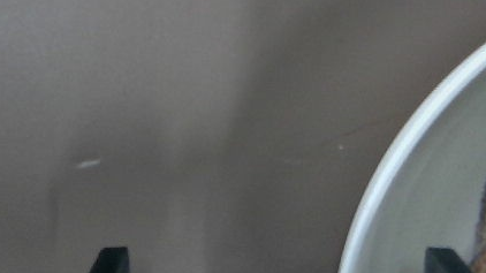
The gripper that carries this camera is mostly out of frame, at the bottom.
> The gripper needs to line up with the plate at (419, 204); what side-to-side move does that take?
About 44 millimeters right, I think.
